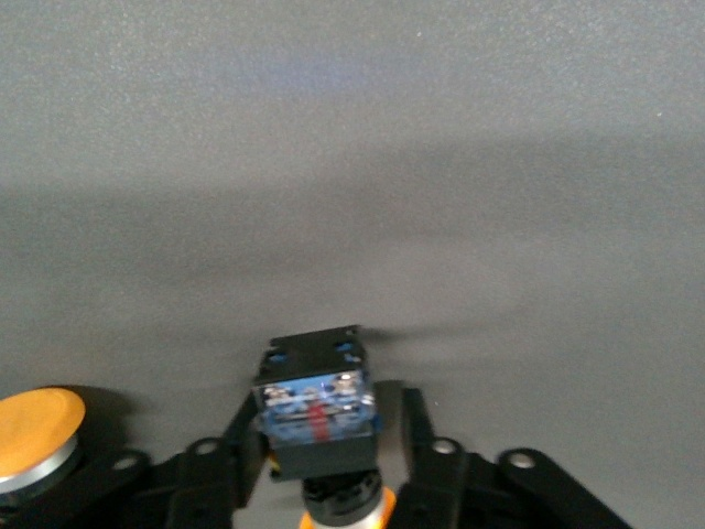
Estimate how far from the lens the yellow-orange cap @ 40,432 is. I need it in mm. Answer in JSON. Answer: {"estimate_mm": 142}
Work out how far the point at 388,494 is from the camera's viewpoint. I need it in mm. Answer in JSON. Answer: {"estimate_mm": 157}
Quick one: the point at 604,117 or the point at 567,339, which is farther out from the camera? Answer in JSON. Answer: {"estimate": "point at 567,339"}
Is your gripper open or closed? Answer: It is open, with its black jaws apart.
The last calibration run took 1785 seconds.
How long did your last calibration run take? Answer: The last calibration run took 1785 seconds.
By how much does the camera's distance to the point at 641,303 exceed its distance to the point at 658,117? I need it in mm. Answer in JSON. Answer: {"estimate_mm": 22}
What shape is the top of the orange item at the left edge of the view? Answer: Round, like a disc
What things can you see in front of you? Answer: A black part with a clear bluish casing, orange-topped items, black gripper jaws, a grey surface
